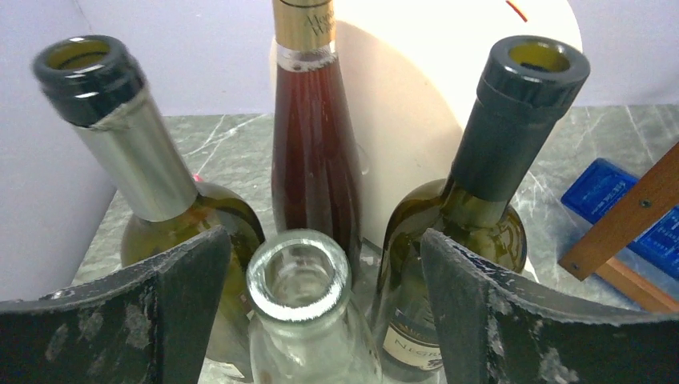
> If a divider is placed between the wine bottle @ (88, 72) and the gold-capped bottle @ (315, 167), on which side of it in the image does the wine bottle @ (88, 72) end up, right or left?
Left
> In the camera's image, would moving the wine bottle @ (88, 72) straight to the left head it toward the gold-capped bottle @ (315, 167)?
No
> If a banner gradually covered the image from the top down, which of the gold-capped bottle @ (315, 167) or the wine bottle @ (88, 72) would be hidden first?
The wine bottle
